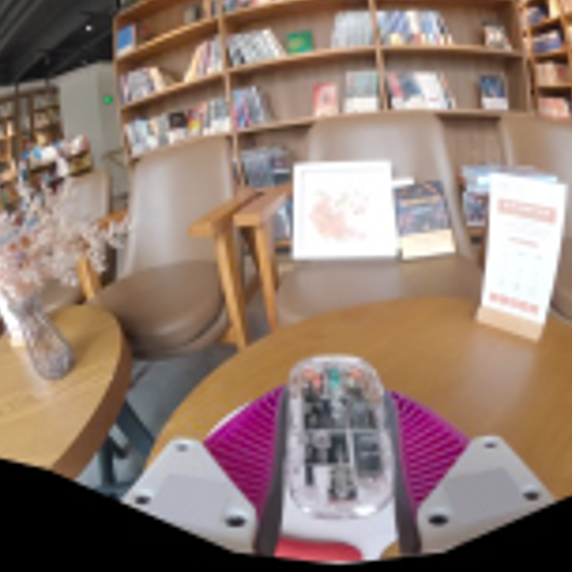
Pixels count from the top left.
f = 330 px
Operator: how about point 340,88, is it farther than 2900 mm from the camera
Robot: No.
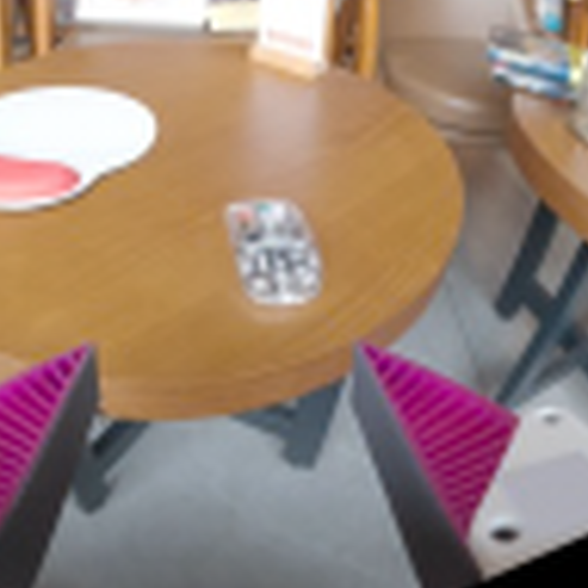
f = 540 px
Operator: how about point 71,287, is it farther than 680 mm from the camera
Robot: No.
